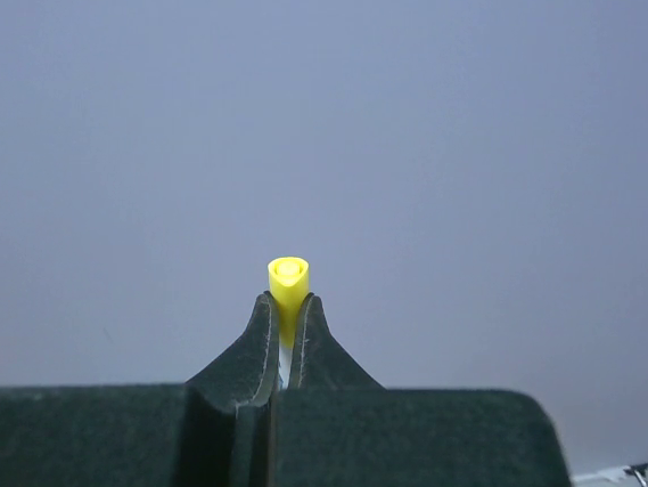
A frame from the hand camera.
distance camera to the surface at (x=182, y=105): 0.298 m.
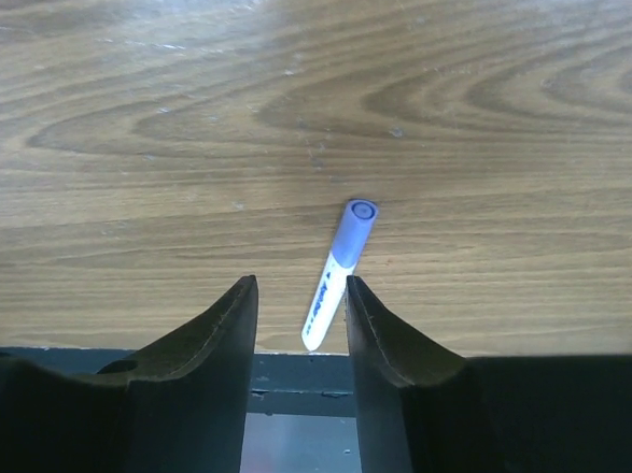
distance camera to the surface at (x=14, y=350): 0.333 m.
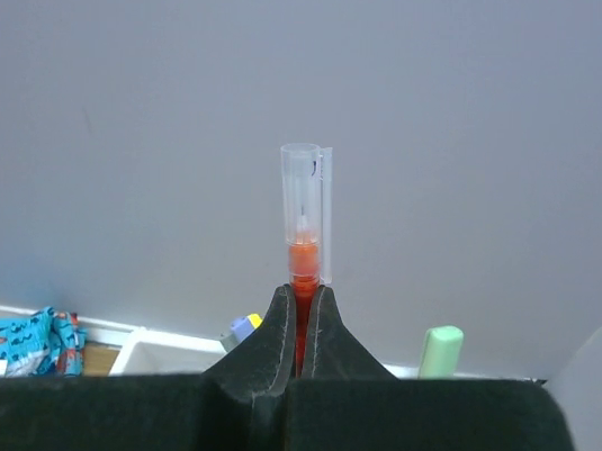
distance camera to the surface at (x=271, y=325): 0.108 m.
